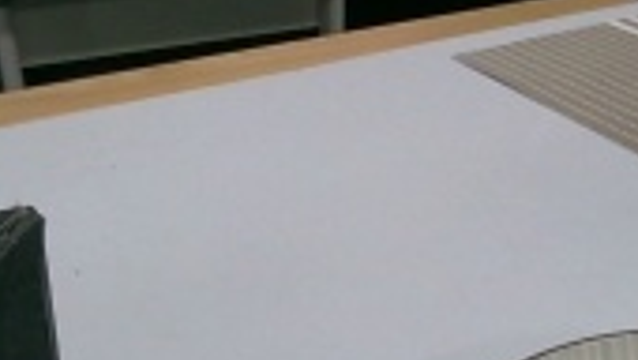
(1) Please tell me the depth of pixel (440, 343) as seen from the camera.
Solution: Approximately 0.30 m
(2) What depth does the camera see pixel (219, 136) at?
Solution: Approximately 0.45 m
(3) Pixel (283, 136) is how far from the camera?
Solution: Approximately 0.45 m
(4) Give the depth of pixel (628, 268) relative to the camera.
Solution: Approximately 0.34 m
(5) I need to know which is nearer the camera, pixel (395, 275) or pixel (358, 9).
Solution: Pixel (395, 275)
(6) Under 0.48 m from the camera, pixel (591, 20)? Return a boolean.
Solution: False
